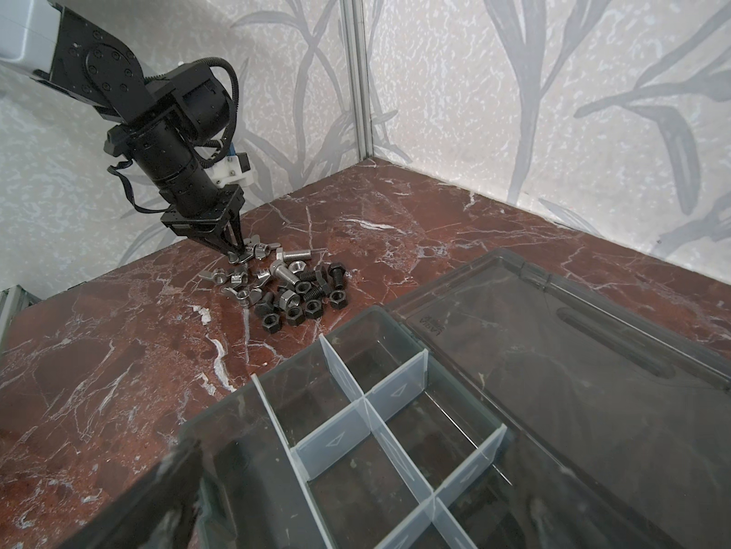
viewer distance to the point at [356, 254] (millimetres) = 459
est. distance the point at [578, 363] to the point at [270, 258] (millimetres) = 401
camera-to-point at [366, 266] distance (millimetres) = 435
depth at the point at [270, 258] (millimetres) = 473
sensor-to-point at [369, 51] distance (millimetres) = 655
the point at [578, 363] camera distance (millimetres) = 296
